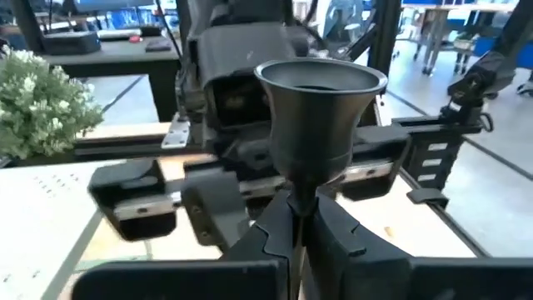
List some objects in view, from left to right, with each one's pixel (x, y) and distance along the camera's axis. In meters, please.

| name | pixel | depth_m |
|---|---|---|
| green potted plant | [43, 110] | 0.370 |
| white perforated board | [45, 212] | 0.215 |
| black desk | [115, 58] | 0.783 |
| wooden table | [438, 27] | 3.717 |

